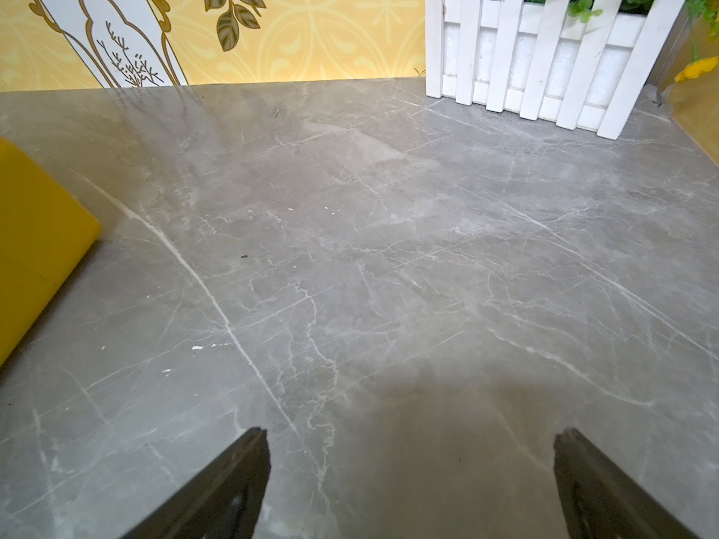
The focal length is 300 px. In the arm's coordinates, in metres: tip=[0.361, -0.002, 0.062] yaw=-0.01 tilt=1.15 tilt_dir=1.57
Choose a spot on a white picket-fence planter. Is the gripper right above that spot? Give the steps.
White picket-fence planter: at (539, 70)
Spot straight below the gripper: (409, 473)
Offset right in the picture ≈ 0.121 m
Offset up in the picture ≈ 0.284 m
Picture right, in the arm's axes = (cos(yaw), sin(yaw)) = (cos(-0.01), sin(-0.01)) = (1.000, -0.010)
Picture up, in the arm's axes = (-sin(yaw), cos(yaw)) = (0.010, 1.000)
Move = offset right × picture right + offset up × picture up = 0.121 × (1.000, -0.010) + 0.284 × (0.010, 1.000) = (0.124, 0.283) m
Target = tip + move = (0.361, -0.002) + (0.124, 0.283) = (0.485, 0.281) m
Length of the move = √(0.124² + 0.283²) = 0.309 m
Lined up (within 0.02 m)? 0.309 ≥ 0.02, so no
